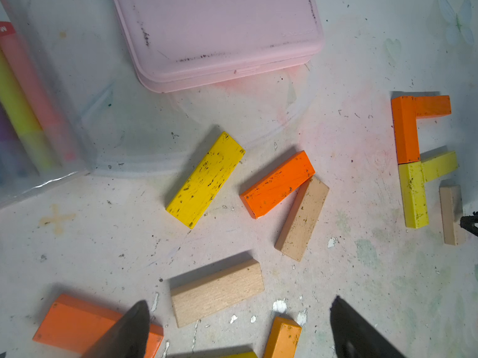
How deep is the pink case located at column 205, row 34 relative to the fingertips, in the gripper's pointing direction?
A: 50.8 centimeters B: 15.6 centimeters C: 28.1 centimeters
B
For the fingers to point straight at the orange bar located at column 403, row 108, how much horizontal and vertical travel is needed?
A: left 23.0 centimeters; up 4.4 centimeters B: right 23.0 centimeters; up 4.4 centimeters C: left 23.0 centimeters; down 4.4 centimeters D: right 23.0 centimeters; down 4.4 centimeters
B
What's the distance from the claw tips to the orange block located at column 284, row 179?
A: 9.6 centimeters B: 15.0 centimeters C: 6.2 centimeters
B
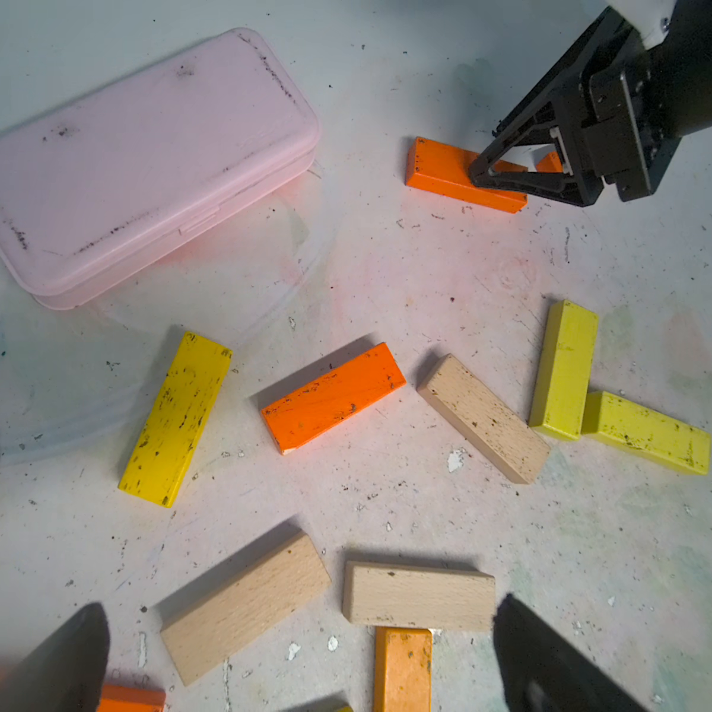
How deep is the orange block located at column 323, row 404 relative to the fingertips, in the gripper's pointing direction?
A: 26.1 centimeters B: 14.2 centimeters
B
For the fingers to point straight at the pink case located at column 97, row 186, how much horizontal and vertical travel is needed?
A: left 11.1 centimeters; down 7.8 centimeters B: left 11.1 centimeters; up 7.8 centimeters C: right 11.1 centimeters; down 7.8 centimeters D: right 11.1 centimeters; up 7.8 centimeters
B
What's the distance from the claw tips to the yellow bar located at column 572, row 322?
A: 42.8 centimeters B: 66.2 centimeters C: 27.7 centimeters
C
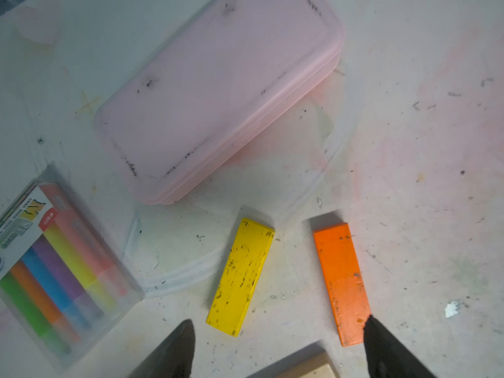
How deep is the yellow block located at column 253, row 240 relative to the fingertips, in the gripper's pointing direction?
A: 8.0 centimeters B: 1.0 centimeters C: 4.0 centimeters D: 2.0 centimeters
A
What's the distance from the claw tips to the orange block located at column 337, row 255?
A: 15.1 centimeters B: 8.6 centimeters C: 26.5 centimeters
B
